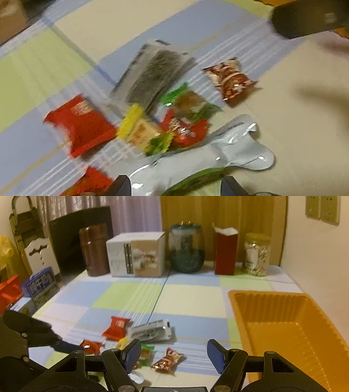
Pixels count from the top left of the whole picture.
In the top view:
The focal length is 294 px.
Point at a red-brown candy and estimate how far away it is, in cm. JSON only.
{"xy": [232, 80], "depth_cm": 24.0}
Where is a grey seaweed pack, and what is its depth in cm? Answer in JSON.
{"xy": [152, 76], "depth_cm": 25.4}
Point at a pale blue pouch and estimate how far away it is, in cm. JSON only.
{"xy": [204, 161], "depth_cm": 19.2}
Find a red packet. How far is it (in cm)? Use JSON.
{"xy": [79, 125], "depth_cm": 23.5}
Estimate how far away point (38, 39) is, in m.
0.374
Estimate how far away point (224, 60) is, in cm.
27.9
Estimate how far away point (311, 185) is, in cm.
18.4
